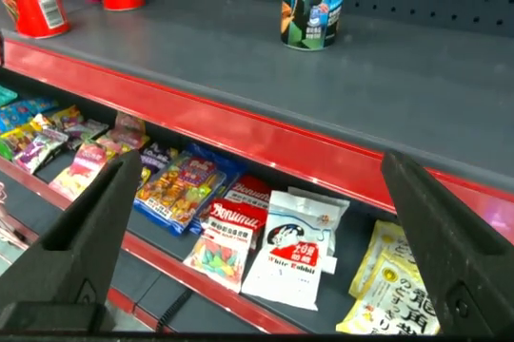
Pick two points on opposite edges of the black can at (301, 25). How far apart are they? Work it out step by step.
Physical span ~ 6.7 cm
Edge pixels: (280, 25), (338, 25)
Span in pixels = 338 - 280 = 58 px
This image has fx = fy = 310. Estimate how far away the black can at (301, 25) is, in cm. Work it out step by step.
Depth = focal length * physical span / span in pixels = 310 * 6.7 / 58 = 35.8 cm
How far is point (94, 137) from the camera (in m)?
0.942
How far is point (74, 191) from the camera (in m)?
0.777
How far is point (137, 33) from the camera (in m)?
0.420
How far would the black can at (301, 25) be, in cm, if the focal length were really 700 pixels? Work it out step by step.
Depth = focal length * physical span / span in pixels = 700 * 6.7 / 58 = 80.9 cm
